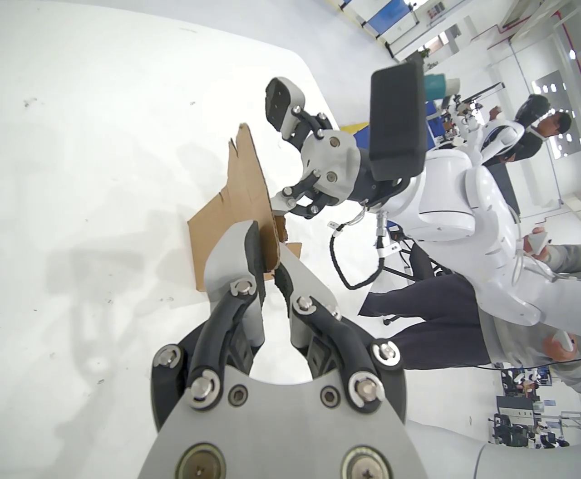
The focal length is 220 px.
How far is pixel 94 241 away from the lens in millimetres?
186

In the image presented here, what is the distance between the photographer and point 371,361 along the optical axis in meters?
0.069

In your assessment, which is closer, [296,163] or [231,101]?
[231,101]

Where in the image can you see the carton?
[244,182]

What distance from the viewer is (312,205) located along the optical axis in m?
0.217

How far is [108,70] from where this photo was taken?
0.735 ft

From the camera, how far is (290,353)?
301 millimetres

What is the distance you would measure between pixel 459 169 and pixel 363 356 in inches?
10.86

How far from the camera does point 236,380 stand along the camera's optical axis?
6.1 cm

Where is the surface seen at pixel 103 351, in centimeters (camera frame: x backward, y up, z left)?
(-17.1, -8.9, 14.9)

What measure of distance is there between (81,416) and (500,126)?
2.641m

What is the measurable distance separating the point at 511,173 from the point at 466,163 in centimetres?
656.6

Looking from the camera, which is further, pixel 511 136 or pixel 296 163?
pixel 511 136

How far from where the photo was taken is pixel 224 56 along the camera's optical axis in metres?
0.361

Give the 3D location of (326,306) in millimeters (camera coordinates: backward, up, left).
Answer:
(-89, -25, -18)

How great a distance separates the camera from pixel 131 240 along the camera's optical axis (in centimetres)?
20.6

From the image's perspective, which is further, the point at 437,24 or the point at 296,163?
the point at 437,24

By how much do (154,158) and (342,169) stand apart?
0.208 meters
